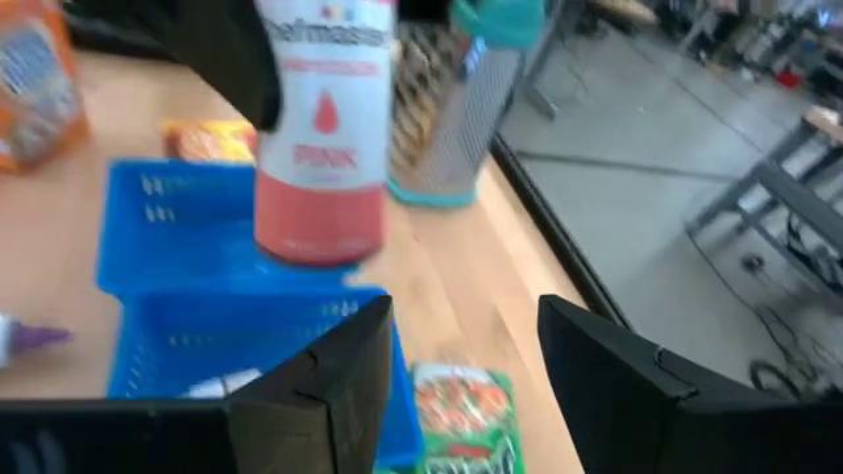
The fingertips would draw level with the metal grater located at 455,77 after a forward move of 31 centimeters.
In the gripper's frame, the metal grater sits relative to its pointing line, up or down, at 6 centimeters up.
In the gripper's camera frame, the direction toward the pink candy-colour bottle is up.
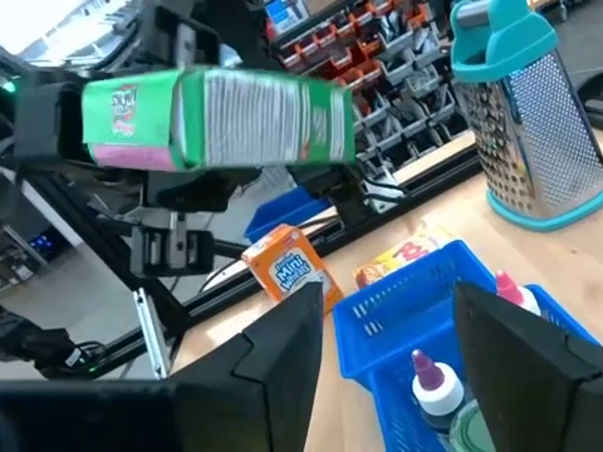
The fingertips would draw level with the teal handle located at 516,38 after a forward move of 32 centimeters.
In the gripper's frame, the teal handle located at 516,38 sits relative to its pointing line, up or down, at 9 centimeters up.
